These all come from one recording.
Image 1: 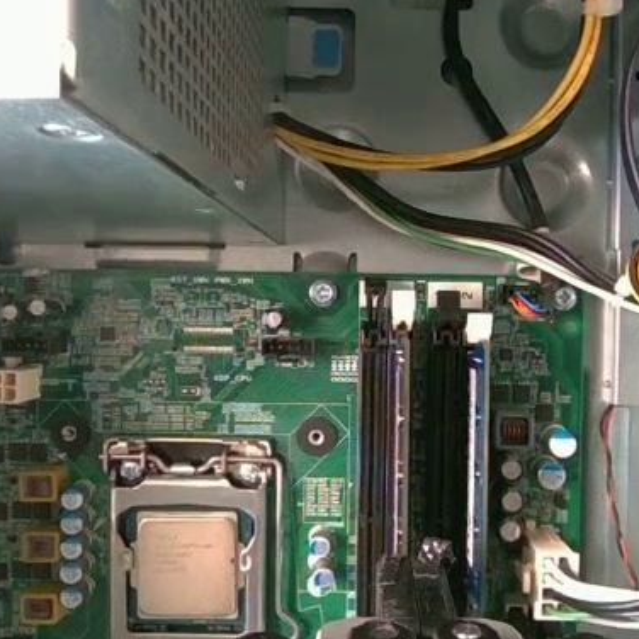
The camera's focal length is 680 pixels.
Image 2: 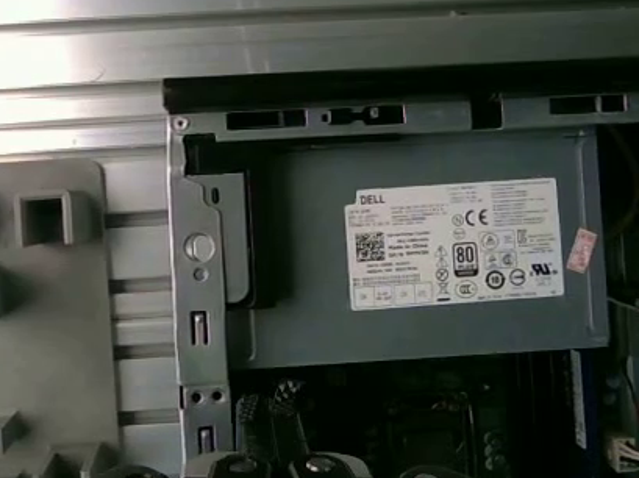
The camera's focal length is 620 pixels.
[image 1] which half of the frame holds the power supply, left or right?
left
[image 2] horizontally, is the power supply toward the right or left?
right
